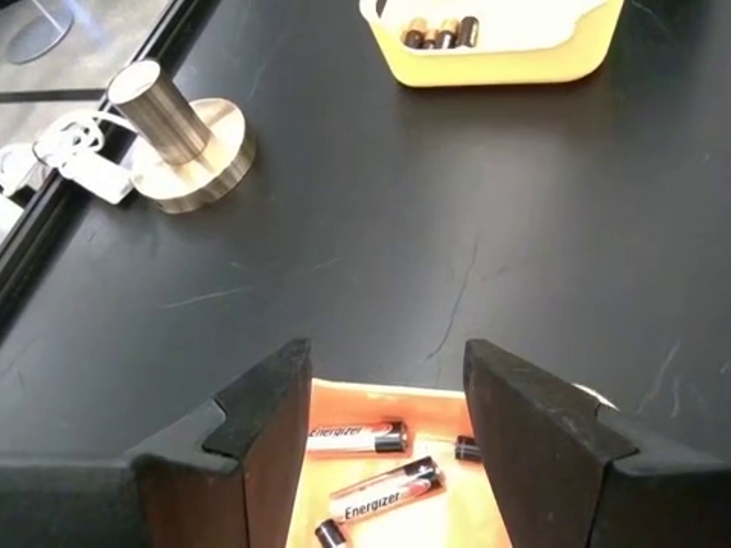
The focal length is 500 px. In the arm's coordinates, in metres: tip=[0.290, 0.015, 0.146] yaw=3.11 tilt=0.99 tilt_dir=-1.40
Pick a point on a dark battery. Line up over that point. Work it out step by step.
Dark battery: at (463, 454)
Where the gripper would land: (462, 500)
Offset right in the picture ≈ 0.003 m
Offset up in the picture ≈ 0.018 m
Picture right, in the arm's axes = (cos(yaw), sin(yaw)) = (cos(3.11), sin(3.11)) = (-1.000, 0.032)
Picture up, in the arm's axes = (-sin(yaw), cos(yaw)) = (-0.032, -1.000)
Move = offset right * picture right + offset up * picture up = 0.003 * (-1.000, 0.032) + 0.018 * (-0.032, -1.000) = (-0.004, -0.018) m
New position = tip + move = (0.290, 0.015) + (-0.004, -0.018) = (0.286, -0.003) m
Length of the move = sqrt((-0.004)^2 + (-0.018)^2) = 0.018 m
Already lined up (within 0.02 m)? 0.018 < 0.02, so yes
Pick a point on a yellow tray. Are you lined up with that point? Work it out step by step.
Yellow tray: at (558, 63)
Where the gripper would land: (462, 500)
Offset right in the picture ≈ 0.105 m
Offset up in the picture ≈ 0.268 m
Picture right, in the arm's axes = (cos(yaw), sin(yaw)) = (cos(3.11), sin(3.11)) = (-1.000, 0.032)
Picture up, in the arm's axes = (-sin(yaw), cos(yaw)) = (-0.032, -1.000)
Move = offset right * picture right + offset up * picture up = 0.105 * (-1.000, 0.032) + 0.268 * (-0.032, -1.000) = (-0.114, -0.265) m
New position = tip + move = (0.290, 0.015) + (-0.114, -0.265) = (0.176, -0.250) m
Length of the move = sqrt((-0.114)^2 + (-0.265)^2) = 0.288 m
Lined up (within 0.02 m)? 0.288 >= 0.02, so no
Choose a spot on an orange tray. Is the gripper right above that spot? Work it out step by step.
Orange tray: at (450, 519)
Where the gripper would land: (462, 500)
Offset right in the picture ≈ -0.007 m
Offset up in the picture ≈ -0.008 m
Picture right, in the arm's axes = (cos(yaw), sin(yaw)) = (cos(3.11), sin(3.11)) = (-1.000, 0.032)
Picture up, in the arm's axes = (-sin(yaw), cos(yaw)) = (-0.032, -1.000)
Move = offset right * picture right + offset up * picture up = -0.007 * (-1.000, 0.032) + (-0.008) * (-0.032, -1.000) = (0.007, 0.008) m
New position = tip + move = (0.290, 0.015) + (0.007, 0.008) = (0.297, 0.023) m
Length of the move = sqrt(0.007^2 + 0.008^2) = 0.011 m
Lined up (within 0.02 m)? 0.011 < 0.02, so yes
